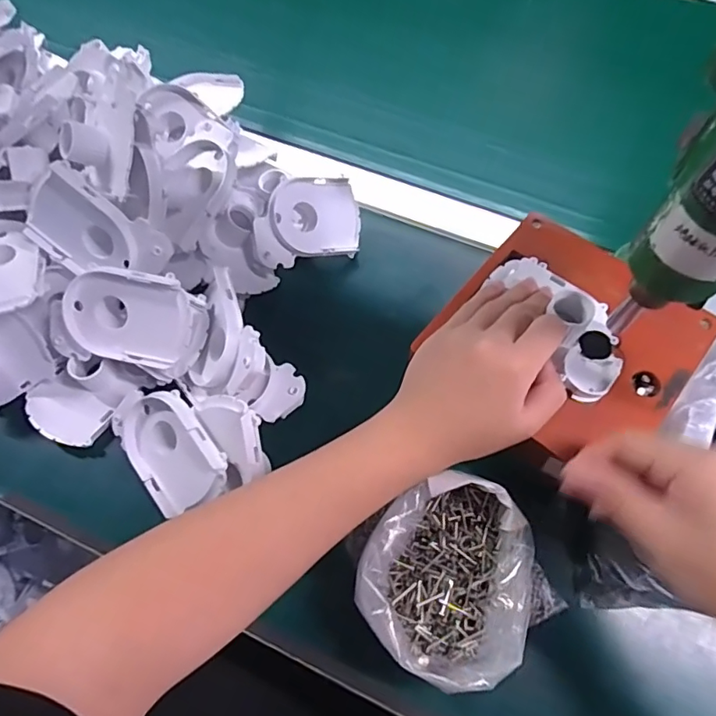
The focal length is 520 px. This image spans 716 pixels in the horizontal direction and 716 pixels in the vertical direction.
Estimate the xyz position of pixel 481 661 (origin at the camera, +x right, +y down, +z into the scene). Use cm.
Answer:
(6.9, 16.9, 29.0)

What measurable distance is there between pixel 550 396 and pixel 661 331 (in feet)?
0.34

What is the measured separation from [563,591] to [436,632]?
10.1cm

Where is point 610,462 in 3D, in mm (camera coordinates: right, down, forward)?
(127, 53, 262)

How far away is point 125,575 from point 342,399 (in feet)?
0.63

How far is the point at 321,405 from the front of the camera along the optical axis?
0.39m

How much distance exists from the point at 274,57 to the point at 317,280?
1.56 m

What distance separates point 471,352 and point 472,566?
0.13 metres

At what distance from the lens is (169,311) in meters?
0.36

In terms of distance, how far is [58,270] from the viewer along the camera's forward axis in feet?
1.27

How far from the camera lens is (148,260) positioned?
36.8cm

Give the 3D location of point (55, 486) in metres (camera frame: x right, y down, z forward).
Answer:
(-0.223, 0.095, 0.384)

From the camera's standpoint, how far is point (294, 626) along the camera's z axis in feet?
1.06

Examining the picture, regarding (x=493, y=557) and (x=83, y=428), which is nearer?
(x=493, y=557)

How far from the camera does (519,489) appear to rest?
0.37 meters

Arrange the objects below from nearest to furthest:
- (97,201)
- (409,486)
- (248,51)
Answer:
1. (409,486)
2. (97,201)
3. (248,51)

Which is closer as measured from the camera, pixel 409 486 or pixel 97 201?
pixel 409 486

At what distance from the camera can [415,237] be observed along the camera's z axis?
18.02 inches

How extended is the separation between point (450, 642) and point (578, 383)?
17.2 cm

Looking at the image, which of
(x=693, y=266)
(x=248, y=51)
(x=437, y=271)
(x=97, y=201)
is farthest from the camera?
(x=248, y=51)

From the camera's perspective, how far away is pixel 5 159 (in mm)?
392

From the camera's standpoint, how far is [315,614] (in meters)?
0.33

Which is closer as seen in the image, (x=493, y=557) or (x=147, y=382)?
(x=493, y=557)
